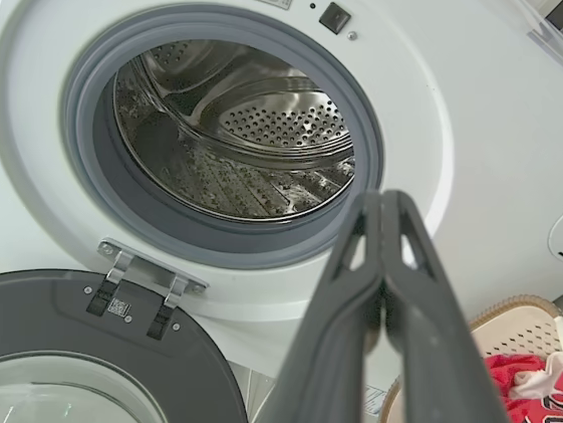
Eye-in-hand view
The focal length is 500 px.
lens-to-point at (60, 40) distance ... 19.4 in
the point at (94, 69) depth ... 20.0 in
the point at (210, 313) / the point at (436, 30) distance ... 19.2 in
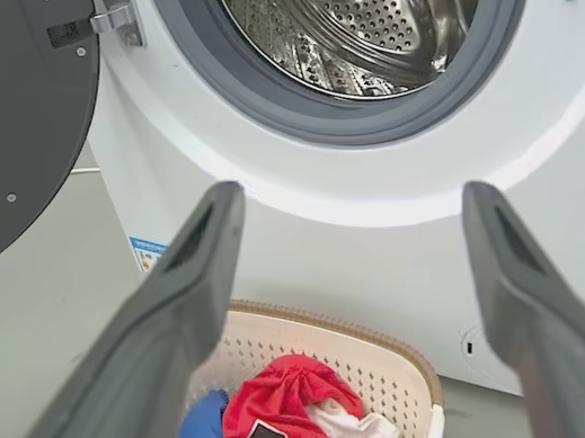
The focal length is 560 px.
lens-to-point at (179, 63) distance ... 22.0 in
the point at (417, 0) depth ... 30.5 in
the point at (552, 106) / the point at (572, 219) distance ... 3.8 in
